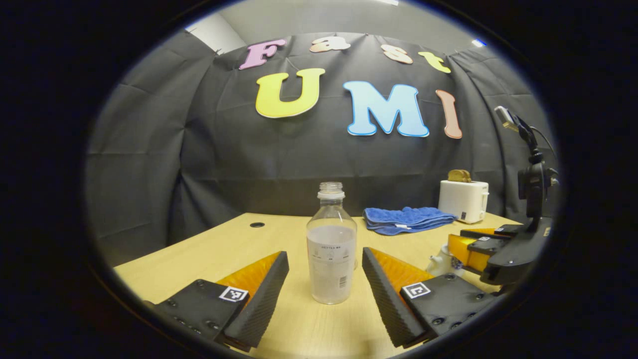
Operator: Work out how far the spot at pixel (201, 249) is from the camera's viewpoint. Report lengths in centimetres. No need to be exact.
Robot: 32cm
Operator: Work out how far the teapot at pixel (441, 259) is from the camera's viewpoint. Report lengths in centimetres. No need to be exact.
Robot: 17cm
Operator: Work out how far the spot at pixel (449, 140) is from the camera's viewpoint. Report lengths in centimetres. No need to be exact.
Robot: 56cm
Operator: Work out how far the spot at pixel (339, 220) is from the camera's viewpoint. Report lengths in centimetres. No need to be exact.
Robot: 17cm
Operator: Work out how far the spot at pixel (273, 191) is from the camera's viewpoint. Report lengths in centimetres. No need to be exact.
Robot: 66cm
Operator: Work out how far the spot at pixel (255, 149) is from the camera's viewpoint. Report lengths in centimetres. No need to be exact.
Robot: 65cm
